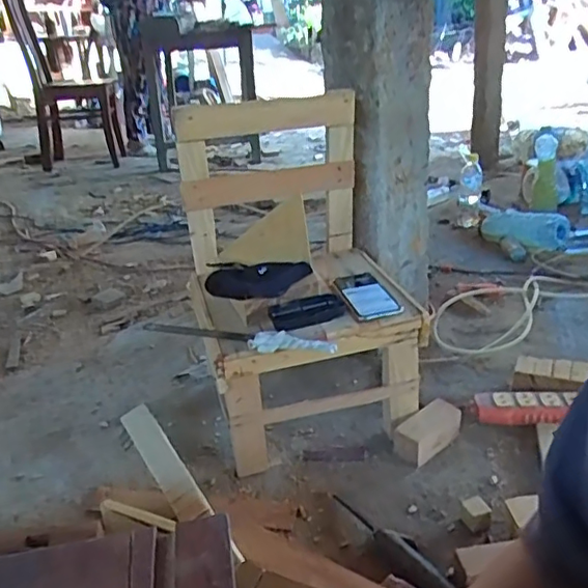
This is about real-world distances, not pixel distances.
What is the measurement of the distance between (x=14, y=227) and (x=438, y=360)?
192.5 centimetres

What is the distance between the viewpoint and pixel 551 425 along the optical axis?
3.175 feet

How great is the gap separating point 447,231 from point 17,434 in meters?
1.409

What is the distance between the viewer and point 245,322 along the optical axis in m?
0.925

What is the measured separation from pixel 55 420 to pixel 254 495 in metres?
0.454

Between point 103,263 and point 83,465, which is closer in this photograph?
point 83,465

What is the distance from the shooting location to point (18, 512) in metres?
0.927

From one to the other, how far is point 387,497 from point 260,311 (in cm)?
32.9

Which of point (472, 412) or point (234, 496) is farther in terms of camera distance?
point (472, 412)

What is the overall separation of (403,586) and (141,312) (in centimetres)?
104.3

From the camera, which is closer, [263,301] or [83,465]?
[263,301]

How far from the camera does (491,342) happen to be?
1.244 meters

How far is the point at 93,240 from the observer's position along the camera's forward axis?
2208 mm

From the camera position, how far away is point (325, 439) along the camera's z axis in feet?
3.307

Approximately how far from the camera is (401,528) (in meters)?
0.821

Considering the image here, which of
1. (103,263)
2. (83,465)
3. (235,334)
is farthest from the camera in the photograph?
(103,263)

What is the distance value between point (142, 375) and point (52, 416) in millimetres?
184

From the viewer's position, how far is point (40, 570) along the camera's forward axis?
0.564m

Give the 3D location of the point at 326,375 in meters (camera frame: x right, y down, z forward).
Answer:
(0.062, 0.157, 1.158)

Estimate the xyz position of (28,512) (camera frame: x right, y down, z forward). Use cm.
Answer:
(-40.3, 33.2, 92.4)

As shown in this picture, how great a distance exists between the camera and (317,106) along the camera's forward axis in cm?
98.1

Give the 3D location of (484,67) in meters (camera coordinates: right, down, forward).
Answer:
(0.854, -1.012, 2.674)

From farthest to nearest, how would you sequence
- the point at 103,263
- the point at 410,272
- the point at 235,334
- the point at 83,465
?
the point at 103,263 → the point at 410,272 → the point at 83,465 → the point at 235,334
